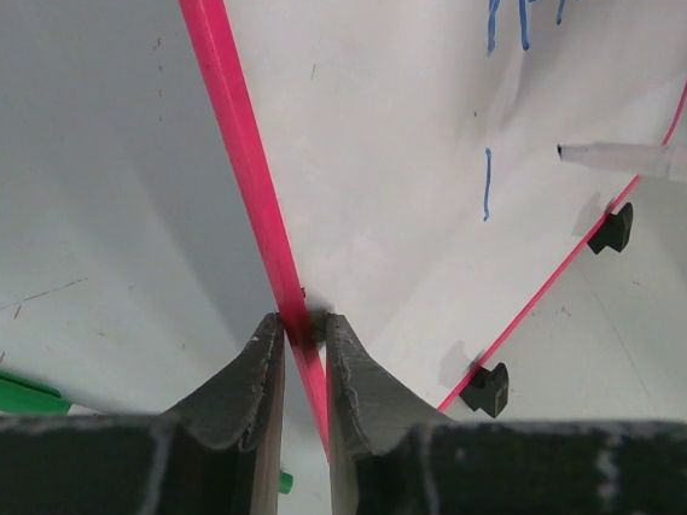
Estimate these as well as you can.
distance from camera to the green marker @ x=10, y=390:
197 millimeters
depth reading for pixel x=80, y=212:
236 millimeters
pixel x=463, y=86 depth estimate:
151 millimeters
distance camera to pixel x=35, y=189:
232 millimeters
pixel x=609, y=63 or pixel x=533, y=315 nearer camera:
pixel x=609, y=63
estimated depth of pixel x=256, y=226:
113 millimeters
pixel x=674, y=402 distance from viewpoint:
345 millimeters
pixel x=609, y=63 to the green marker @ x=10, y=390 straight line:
284 millimeters
